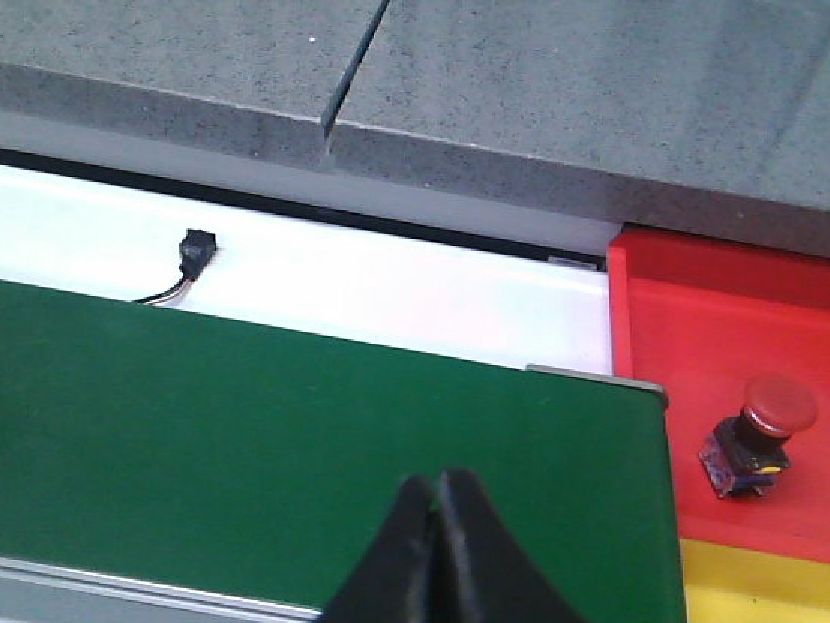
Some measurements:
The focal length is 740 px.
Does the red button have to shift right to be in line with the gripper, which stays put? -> no
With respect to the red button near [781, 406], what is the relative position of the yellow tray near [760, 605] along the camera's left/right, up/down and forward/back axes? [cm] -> left 1.1 centimeters; down 10.6 centimeters; forward 0.1 centimeters
